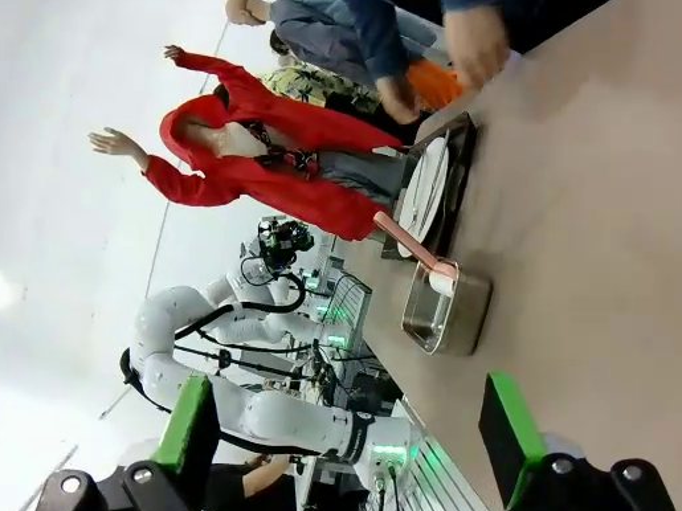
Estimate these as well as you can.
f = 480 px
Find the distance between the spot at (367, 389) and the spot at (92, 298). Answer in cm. Approximately 356.3 centimeters.
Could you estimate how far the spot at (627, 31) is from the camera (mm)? Estimated at 421 millimeters.
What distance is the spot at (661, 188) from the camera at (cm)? The camera is 34.2 centimeters from the spot at (661, 188).
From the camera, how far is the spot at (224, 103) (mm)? Roughly 1803 millimeters.
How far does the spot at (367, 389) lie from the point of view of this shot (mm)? The depth is 2167 millimeters.
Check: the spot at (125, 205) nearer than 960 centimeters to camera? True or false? True.
